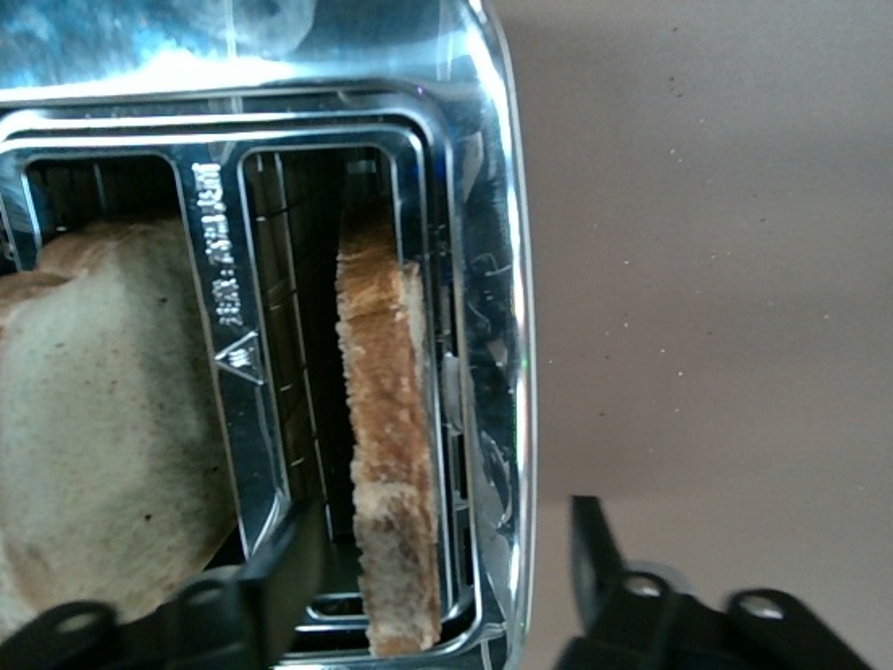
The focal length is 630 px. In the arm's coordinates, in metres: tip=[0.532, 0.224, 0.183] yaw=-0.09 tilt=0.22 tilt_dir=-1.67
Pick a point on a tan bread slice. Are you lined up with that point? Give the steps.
Tan bread slice: pixel (377, 291)
Where the gripper would land: (445, 526)
Offset right in the picture ≈ -0.012 m
Offset up in the picture ≈ 0.067 m
Picture right, in the arm's axes = (cos(yaw), sin(yaw)) = (cos(-0.09), sin(-0.09)) = (0.996, -0.090)
Picture up, in the arm's axes = (-sin(yaw), cos(yaw)) = (0.090, 0.996)
Move = offset right × picture right + offset up × picture up = -0.012 × (0.996, -0.090) + 0.067 × (0.090, 0.996) = (-0.006, 0.068) m
Goal = tip + move = (0.532, 0.224) + (-0.006, 0.068) = (0.526, 0.292) m
Distance to move = √((-0.006)² + 0.068²) = 0.068 m
Lined up (within 0.02 m)? 0.068 ≥ 0.02, so no
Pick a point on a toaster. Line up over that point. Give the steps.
Toaster: pixel (251, 65)
Where the gripper would land: (445, 526)
Offset right in the picture ≈ -0.039 m
Offset up in the picture ≈ 0.115 m
Picture right, in the arm's axes = (cos(yaw), sin(yaw)) = (cos(-0.09), sin(-0.09)) = (0.996, -0.090)
Picture up, in the arm's axes = (-sin(yaw), cos(yaw)) = (0.090, 0.996)
Move = offset right × picture right + offset up × picture up = -0.039 × (0.996, -0.090) + 0.115 × (0.090, 0.996) = (-0.028, 0.118) m
Goal = tip + move = (0.532, 0.224) + (-0.028, 0.118) = (0.504, 0.342) m
Distance to move = √((-0.028)² + 0.118²) = 0.121 m
Lined up before the move (within 0.02 m)? 0.121 ≥ 0.02, so no
